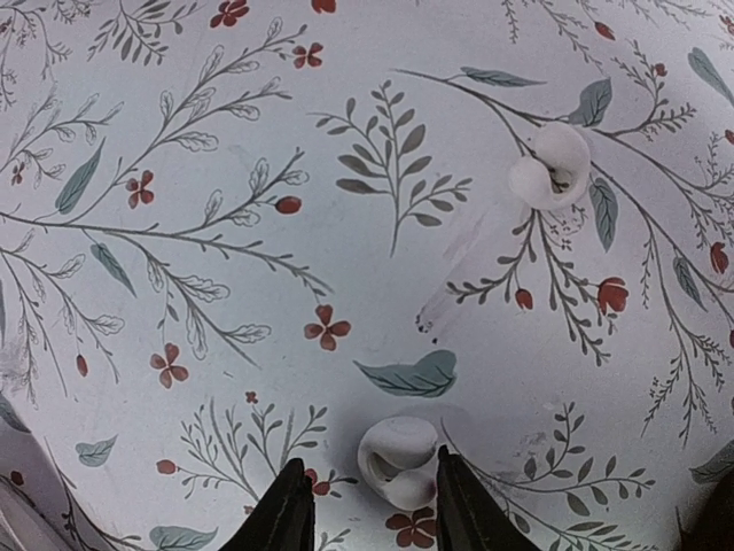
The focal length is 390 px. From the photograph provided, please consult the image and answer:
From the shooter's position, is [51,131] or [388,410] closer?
[388,410]

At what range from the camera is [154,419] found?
4.40 inches

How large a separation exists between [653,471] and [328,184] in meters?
0.145

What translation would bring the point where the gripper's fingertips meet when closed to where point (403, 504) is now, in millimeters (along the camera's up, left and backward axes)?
(-16, -9, -8)

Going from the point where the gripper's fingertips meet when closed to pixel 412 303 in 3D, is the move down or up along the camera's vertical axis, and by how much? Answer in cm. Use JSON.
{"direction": "up", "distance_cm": 4.4}

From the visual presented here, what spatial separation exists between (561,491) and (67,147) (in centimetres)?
22.8

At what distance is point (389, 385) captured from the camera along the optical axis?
0.354ft

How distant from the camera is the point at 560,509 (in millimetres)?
99

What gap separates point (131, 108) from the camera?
126mm

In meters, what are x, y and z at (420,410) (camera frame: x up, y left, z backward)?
(-0.039, -0.015, -0.106)

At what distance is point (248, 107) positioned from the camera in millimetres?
121

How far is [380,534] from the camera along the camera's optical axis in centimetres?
10.3

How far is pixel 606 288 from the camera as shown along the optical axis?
106 millimetres

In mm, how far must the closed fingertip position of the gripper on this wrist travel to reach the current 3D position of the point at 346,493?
20

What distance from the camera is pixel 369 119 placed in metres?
0.117

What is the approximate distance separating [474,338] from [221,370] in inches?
2.99

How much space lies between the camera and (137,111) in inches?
4.94

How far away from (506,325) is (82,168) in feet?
0.547

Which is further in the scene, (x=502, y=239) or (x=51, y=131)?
(x=51, y=131)

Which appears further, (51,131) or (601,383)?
(51,131)

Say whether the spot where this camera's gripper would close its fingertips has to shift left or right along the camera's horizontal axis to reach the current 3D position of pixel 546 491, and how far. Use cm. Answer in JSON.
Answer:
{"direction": "right", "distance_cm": 5.4}

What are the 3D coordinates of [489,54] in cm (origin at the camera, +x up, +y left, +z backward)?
(7.6, -4.2, -11.7)

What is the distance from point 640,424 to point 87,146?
0.229 metres

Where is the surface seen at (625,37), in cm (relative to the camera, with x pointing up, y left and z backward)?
(9.5, -10.3, -11.4)

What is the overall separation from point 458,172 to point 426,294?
0.038 m
